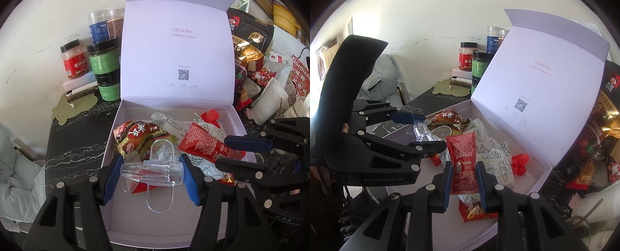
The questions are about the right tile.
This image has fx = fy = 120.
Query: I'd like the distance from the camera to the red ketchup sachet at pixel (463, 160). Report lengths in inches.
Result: ~4.9 in
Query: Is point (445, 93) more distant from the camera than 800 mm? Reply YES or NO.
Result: NO
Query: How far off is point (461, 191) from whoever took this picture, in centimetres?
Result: ~11.2 cm
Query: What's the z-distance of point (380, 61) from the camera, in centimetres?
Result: ~53.9 cm
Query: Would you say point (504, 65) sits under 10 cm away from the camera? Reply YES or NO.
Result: NO
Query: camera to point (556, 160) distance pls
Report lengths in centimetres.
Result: ~14.2 cm
